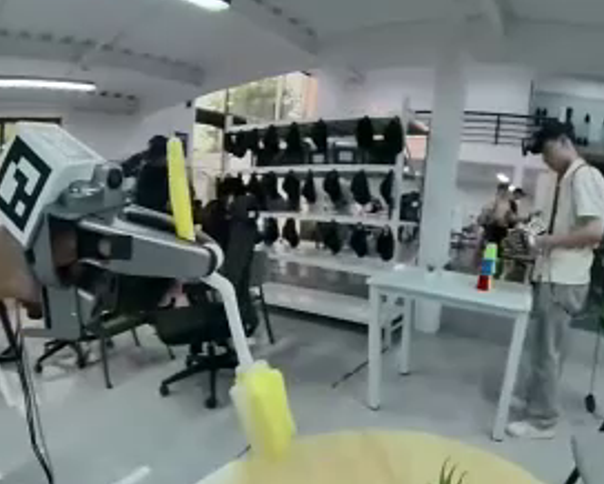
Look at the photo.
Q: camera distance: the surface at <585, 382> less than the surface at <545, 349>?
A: Nope.
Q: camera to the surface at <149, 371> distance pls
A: 7.8 feet.
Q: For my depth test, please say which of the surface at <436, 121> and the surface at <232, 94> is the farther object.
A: The surface at <232, 94>.
